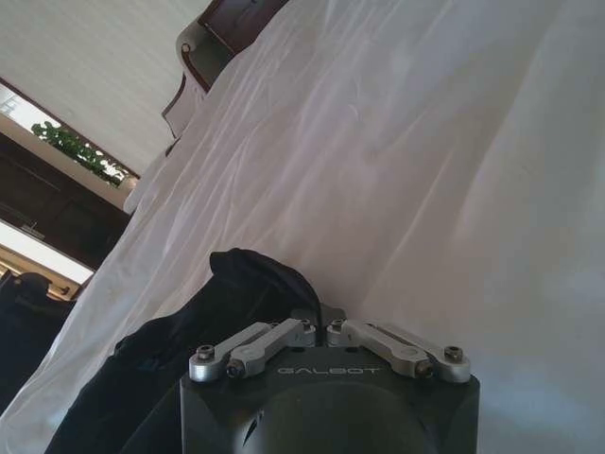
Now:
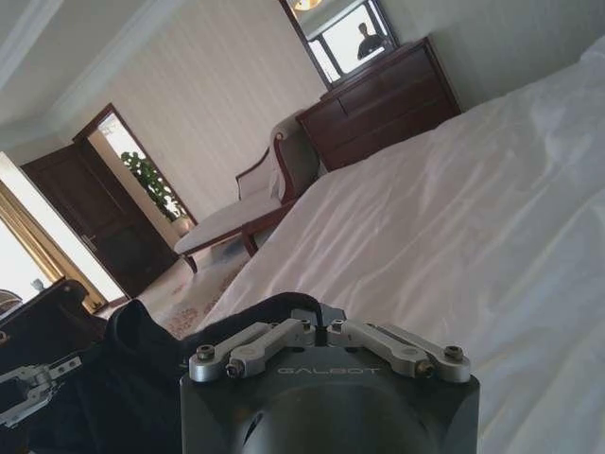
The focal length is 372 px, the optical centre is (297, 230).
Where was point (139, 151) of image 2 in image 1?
[50, 119]
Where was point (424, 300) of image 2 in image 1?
[327, 97]
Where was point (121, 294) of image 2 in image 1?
[92, 273]
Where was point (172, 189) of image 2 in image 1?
[104, 152]
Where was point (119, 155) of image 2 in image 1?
[30, 130]
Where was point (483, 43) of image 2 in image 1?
out of view
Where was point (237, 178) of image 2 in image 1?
[164, 115]
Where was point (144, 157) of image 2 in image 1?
[58, 125]
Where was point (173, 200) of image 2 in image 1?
[110, 163]
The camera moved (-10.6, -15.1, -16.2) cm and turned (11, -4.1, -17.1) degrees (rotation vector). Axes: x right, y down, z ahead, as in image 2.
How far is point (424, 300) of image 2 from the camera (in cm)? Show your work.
In image 1: (327, 97)
Lens distortion: small
Corrected for the turn = (327, 97) rotated by (-11, 4.1, 17.1) degrees = (378, 189)
Shift in y = 189 − 300 = -111 px
Pixels from centre = 189 − 230 = -41 px
Depth = (focal length × move down − pixels from centre × move ahead) ÷ shift = (372 × (-15.1) − (-41) × (-16.2)) ÷ (-111) = (-5617.2 − 664.2) ÷ (-111) = -6281.4 ÷ (-111) = 56.6 cm
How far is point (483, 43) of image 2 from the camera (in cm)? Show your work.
In image 1: out of view, so can't triangulate
Depth by eye ≈ 280.0 cm
